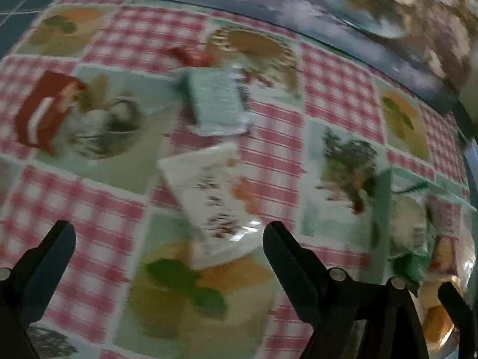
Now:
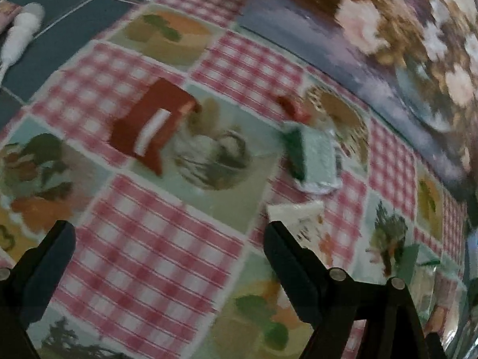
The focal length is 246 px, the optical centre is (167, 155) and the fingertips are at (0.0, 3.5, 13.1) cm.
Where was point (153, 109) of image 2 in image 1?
[38, 100]
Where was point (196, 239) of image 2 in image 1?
[95, 209]
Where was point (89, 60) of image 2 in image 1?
[1, 76]
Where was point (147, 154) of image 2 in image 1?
[39, 141]
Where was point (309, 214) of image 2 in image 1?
[216, 159]
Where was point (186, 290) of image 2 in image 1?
[95, 261]
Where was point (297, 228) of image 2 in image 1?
[198, 177]
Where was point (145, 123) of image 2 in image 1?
[32, 114]
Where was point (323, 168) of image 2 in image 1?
[222, 105]
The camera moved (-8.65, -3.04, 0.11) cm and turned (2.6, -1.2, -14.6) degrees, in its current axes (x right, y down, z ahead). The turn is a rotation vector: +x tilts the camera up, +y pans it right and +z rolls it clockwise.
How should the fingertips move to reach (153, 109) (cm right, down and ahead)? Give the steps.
In image 1: (38, 100)
Lens distortion: too large to triangulate
Depth ≈ 20.5 cm
Right of the camera = (x − centre x) × depth ÷ focal length = (153 − 167) × 20.5 ÷ 246 = -1.2 cm
Down from the camera = (y − centre y) × depth ÷ focal length = (109 − 155) × 20.5 ÷ 246 = -3.8 cm
Offset = (right, down, depth) − fingertips = (-1.2, -3.8, 20.5) − (0.0, 3.5, 13.1) = (-1.2, -7.3, 7.4) cm
Is that point where the fingertips would close? no
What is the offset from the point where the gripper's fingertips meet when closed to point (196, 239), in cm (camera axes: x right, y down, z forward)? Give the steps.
In image 1: (95, 209)
Lens distortion: small
Without the rotation = (95, 209) rotated by (-2.6, 1.2, 14.6) degrees = (87, 201)
Disparity in x = 87 − 196 = -109 px
Pixels from centre = 87 − 167 = -80 px
Depth = (focal length × move right − pixels from centre × move ahead) ÷ disparity = (246 × (-8.65) − (-80) × 0.11) ÷ (-109) = (-2127.9 − (-8.8)) ÷ (-109) = -2119.1 ÷ (-109) = 19.4 cm
Right of the camera ≈ 2.4 cm
Down from the camera ≈ 6.9 cm
Offset = (right, down, depth) − fingertips = (2.4, 6.9, 19.4) − (0.0, 3.5, 13.1) = (2.4, 3.4, 6.3) cm
Is that point where the fingertips would close? no
